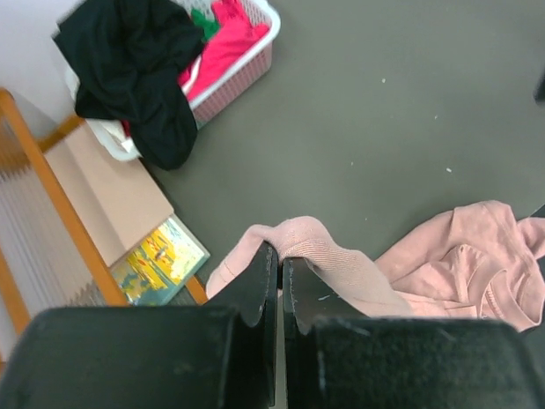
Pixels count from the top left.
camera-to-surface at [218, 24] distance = 23 inches.
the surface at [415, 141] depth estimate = 21 inches.
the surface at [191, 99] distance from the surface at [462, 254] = 18 inches.
